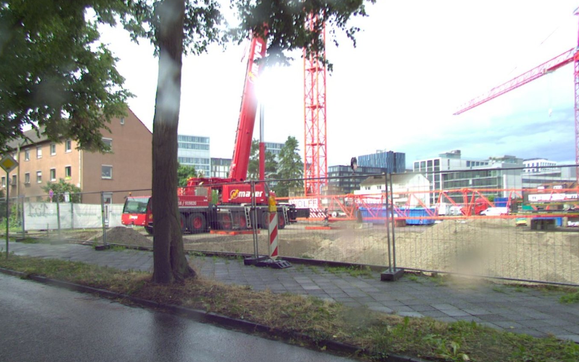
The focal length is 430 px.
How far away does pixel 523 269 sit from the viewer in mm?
18506

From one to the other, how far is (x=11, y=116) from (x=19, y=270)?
994cm

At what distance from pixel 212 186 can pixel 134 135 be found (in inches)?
1491

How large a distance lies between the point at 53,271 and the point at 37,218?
20585 mm

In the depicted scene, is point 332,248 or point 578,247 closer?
point 332,248

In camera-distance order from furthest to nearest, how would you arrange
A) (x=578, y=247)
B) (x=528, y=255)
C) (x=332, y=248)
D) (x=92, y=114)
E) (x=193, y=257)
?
(x=578, y=247)
(x=332, y=248)
(x=528, y=255)
(x=92, y=114)
(x=193, y=257)

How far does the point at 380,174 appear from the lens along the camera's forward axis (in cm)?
860

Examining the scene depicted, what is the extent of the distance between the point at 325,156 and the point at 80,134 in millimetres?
38525

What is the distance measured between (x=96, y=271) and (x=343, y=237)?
2103 cm

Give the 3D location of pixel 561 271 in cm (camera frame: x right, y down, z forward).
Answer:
(1117, 367, 1909)

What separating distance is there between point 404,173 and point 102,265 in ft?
25.5

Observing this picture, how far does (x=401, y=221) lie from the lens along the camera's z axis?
38799mm

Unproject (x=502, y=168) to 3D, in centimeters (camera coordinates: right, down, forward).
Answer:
(340, -18, 737)

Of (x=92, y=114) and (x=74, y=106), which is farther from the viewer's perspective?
(x=92, y=114)

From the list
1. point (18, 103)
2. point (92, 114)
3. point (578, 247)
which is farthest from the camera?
point (578, 247)

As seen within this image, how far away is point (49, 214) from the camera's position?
2746 cm

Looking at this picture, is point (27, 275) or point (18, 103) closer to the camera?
point (27, 275)

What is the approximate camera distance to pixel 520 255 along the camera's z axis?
19.3 metres

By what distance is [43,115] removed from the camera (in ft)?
59.2

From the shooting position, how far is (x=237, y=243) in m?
24.4

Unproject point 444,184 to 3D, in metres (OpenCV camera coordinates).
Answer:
(2.69, 0.07, 7.89)

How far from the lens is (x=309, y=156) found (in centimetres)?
5338

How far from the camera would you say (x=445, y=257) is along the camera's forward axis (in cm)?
1864
